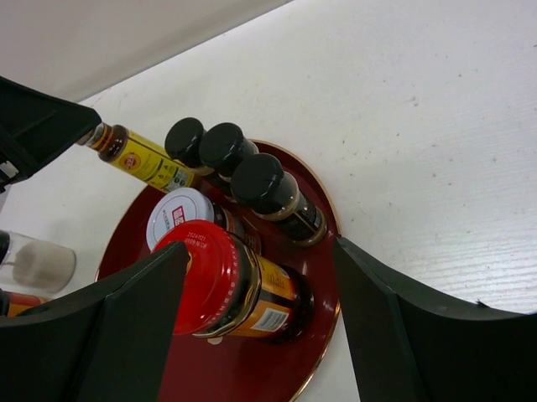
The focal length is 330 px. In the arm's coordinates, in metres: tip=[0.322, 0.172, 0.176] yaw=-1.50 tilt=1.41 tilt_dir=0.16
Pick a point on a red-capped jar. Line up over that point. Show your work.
Red-capped jar: pixel (237, 293)
Where the gripper would land: (355, 308)
Error right in the image ≈ -0.030 m
Error up in the image ≈ -0.011 m (measured parallel to the ground, though from here the point appears above the landing spot)
Image right, in the arm's axes = (cos(yaw), sin(yaw)) = (cos(-1.50), sin(-1.50)) = (0.071, -0.997)
Image up, in the arm's axes = (-sin(yaw), cos(yaw)) = (0.997, 0.071)
Move = error right × image right + error up × image up = -0.030 × (0.071, -0.997) + (-0.011) × (0.997, 0.071) = (-0.013, 0.029) m
Goal = tip + move = (0.322, 0.172) + (-0.013, 0.029) = (0.309, 0.201) m
Length of the move = √((-0.013)² + 0.029²) = 0.032 m
Already lined up (within 0.02 m)? 0.032 ≥ 0.02, so no
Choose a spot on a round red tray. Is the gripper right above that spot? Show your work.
Round red tray: pixel (241, 368)
Where the gripper would land: (355, 308)
Error right in the image ≈ -0.106 m
Error up in the image ≈ -0.041 m
Image right, in the arm's axes = (cos(yaw), sin(yaw)) = (cos(-1.50), sin(-1.50)) = (0.071, -0.997)
Image up, in the arm's axes = (-sin(yaw), cos(yaw)) = (0.997, 0.071)
Move = error right × image right + error up × image up = -0.106 × (0.071, -0.997) + (-0.041) × (0.997, 0.071) = (-0.048, 0.103) m
Goal = tip + move = (0.322, 0.172) + (-0.048, 0.103) = (0.274, 0.275) m
Length of the move = √((-0.048)² + 0.103²) = 0.114 m
Lined up (within 0.02 m)? 0.114 ≥ 0.02, so no
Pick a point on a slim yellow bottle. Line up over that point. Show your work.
Slim yellow bottle: pixel (122, 148)
Where the gripper would land: (355, 308)
Error right in the image ≈ -0.152 m
Error up in the image ≈ 0.131 m
Image right, in the arm's axes = (cos(yaw), sin(yaw)) = (cos(-1.50), sin(-1.50)) = (0.071, -0.997)
Image up, in the arm's axes = (-sin(yaw), cos(yaw)) = (0.997, 0.071)
Move = error right × image right + error up × image up = -0.152 × (0.071, -0.997) + 0.131 × (0.997, 0.071) = (0.120, 0.161) m
Goal = tip + move = (0.322, 0.172) + (0.120, 0.161) = (0.442, 0.333) m
Length of the move = √(0.120² + 0.161²) = 0.201 m
Already lined up (within 0.02 m)? 0.201 ≥ 0.02, so no
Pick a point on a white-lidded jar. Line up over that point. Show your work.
White-lidded jar: pixel (185, 204)
Where the gripper would land: (355, 308)
Error right in the image ≈ -0.097 m
Error up in the image ≈ 0.073 m
Image right, in the arm's axes = (cos(yaw), sin(yaw)) = (cos(-1.50), sin(-1.50)) = (0.071, -0.997)
Image up, in the arm's axes = (-sin(yaw), cos(yaw)) = (0.997, 0.071)
Move = error right × image right + error up × image up = -0.097 × (0.071, -0.997) + 0.073 × (0.997, 0.071) = (0.066, 0.102) m
Goal = tip + move = (0.322, 0.172) + (0.066, 0.102) = (0.388, 0.274) m
Length of the move = √(0.066² + 0.102²) = 0.121 m
Already lined up (within 0.02 m)? 0.121 ≥ 0.02, so no
